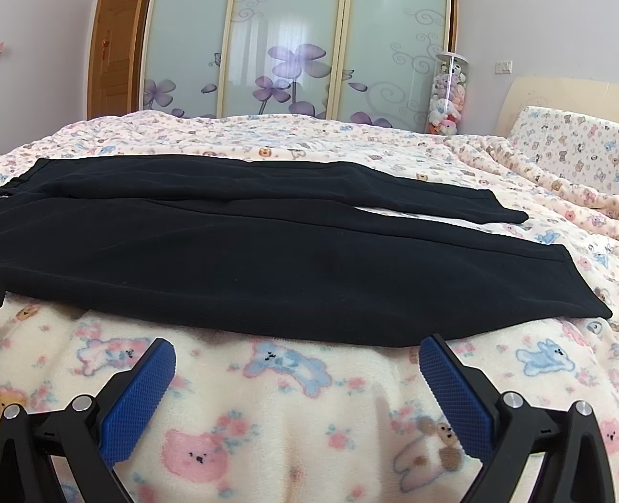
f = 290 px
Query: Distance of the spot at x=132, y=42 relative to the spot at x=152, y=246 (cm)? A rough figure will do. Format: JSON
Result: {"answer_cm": 256}
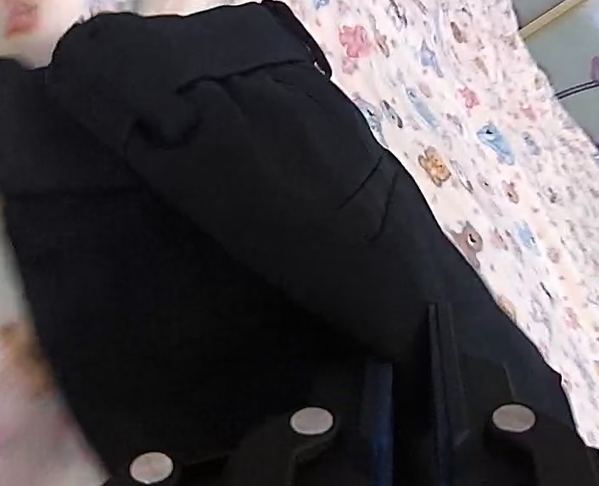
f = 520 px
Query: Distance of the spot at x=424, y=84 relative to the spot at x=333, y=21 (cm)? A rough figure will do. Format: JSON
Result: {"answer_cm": 14}
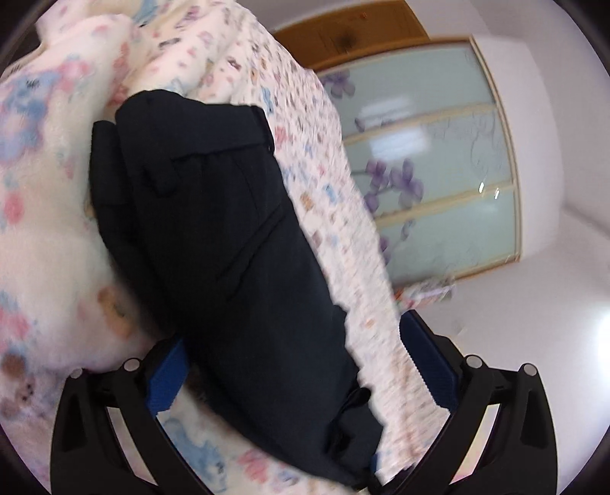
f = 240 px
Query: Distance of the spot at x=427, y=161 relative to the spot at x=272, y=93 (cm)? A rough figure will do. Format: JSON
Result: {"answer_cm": 202}
